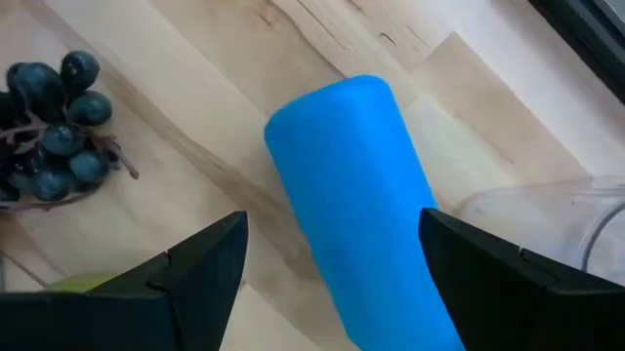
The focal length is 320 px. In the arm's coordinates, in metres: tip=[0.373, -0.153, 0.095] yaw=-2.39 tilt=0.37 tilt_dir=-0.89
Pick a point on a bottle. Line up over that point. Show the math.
Bottle: pixel (356, 206)
Where the gripper would land: (330, 212)
Offset right in the image ≈ 0.012 m
Offset up in the image ≈ 0.004 m
Image right, in the arm's axes = (cos(yaw), sin(yaw)) = (cos(-2.39), sin(-2.39)) = (-0.731, -0.683)
Image up, in the arm's axes = (-sin(yaw), cos(yaw)) = (0.683, -0.731)
Move = offset right * image right + offset up * image up = 0.012 * (-0.731, -0.683) + 0.004 * (0.683, -0.731) = (-0.006, -0.011) m
New position = tip + move = (0.373, -0.153) + (-0.006, -0.011) = (0.367, -0.164) m
Length of the move = sqrt((-0.006)^2 + (-0.011)^2) = 0.013 m
Lined up to begin with (within 0.02 m)? 0.013 < 0.02, so yes
